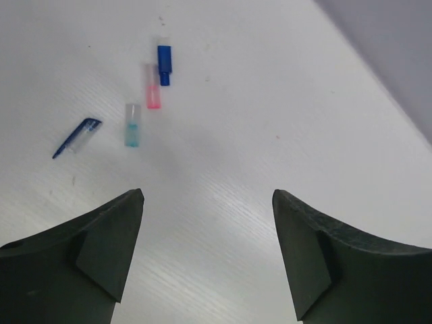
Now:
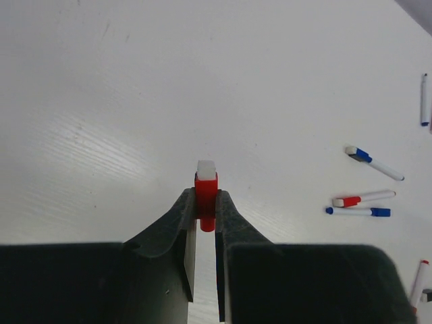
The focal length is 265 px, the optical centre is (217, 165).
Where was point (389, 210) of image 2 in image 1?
out of view
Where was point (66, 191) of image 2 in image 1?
out of view
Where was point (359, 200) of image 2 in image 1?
out of view
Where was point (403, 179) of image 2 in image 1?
out of view
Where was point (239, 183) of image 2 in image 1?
out of view
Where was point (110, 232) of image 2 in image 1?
out of view
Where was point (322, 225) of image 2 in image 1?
out of view
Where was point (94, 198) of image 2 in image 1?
out of view
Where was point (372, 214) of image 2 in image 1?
out of view
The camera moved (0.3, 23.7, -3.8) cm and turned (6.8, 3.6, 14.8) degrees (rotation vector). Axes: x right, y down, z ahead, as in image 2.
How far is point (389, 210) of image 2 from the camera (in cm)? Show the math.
Same point in image 1: out of view, so can't triangulate
Depth: about 36.6 cm
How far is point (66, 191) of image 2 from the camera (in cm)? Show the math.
Same point in image 1: out of view, so can't triangulate
Depth: about 24.4 cm
